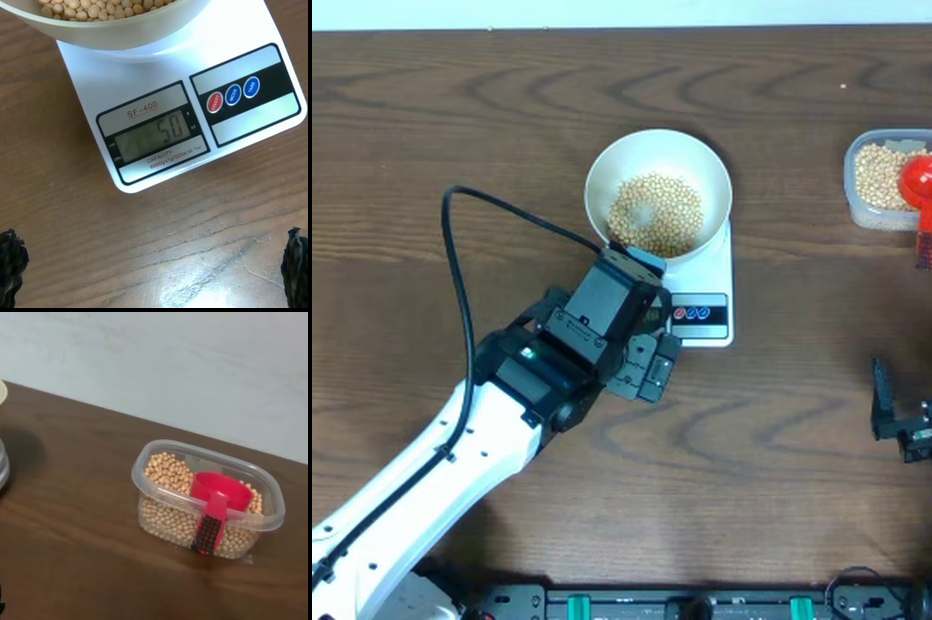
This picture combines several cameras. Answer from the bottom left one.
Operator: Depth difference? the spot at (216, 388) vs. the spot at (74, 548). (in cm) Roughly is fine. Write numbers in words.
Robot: Twenty-five centimetres.
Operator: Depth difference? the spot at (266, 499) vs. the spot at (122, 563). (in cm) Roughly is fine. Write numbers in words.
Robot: Five centimetres.
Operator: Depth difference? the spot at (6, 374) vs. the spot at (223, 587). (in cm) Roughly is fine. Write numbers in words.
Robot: Thirty centimetres.
